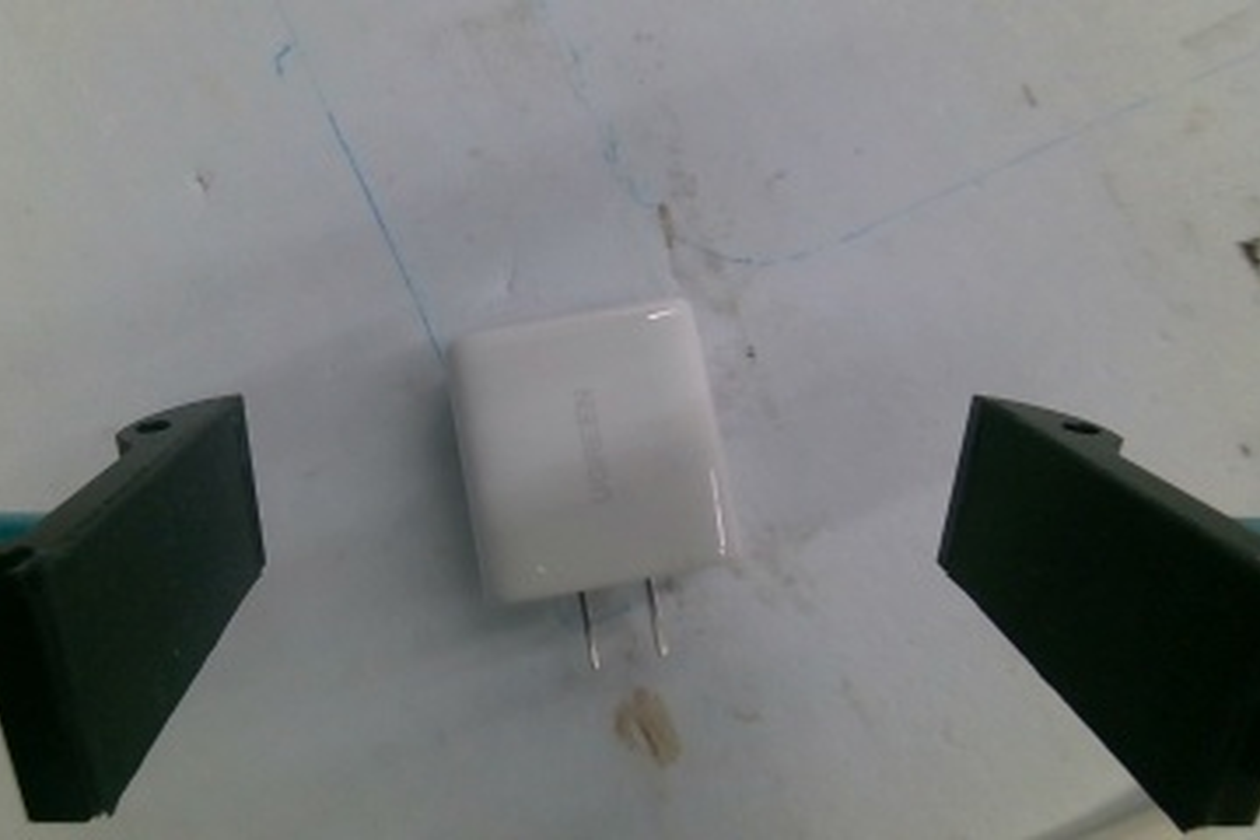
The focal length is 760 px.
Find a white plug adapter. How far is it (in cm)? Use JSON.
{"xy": [586, 425], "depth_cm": 13.5}
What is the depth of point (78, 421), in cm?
16.7
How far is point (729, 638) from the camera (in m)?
0.156
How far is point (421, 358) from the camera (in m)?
0.166
